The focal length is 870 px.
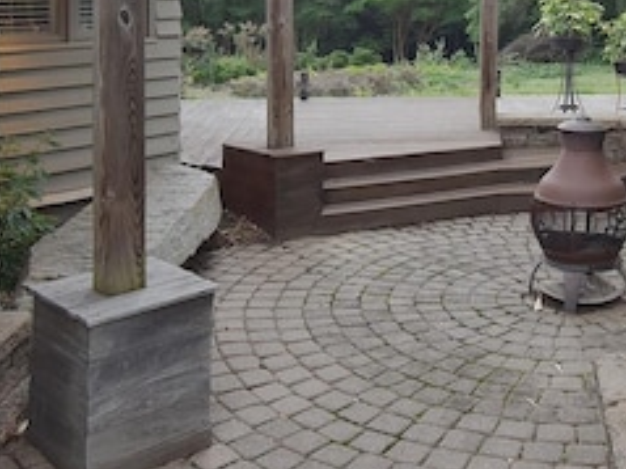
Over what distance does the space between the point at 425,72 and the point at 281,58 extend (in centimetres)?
825

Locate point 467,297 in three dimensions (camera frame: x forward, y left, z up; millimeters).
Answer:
(4061, -736, -291)

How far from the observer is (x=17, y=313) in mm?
3181

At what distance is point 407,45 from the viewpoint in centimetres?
1638

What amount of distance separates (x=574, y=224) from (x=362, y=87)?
8003mm

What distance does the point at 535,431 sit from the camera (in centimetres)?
272

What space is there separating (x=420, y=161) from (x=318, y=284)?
1.96m

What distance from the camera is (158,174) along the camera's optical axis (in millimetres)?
5436

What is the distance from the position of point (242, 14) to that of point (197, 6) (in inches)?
29.5

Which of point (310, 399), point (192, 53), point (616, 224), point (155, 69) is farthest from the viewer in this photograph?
point (192, 53)

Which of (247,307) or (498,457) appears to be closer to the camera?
(498,457)

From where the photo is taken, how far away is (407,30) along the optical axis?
16343 millimetres

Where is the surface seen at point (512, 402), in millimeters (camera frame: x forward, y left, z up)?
(2929, -681, -564)

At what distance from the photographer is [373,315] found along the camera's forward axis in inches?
152

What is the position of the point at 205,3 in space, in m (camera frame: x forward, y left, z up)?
(15.05, 1.78, 3.97)

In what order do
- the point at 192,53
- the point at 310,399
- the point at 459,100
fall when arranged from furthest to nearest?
the point at 192,53, the point at 459,100, the point at 310,399

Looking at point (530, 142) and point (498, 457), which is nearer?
point (498, 457)

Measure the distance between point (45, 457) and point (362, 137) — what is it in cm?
450

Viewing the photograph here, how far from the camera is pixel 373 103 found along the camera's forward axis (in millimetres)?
9646

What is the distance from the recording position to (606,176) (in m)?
3.62

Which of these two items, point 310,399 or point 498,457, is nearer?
point 498,457

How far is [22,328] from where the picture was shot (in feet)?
9.86

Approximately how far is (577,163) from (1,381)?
2.35 metres
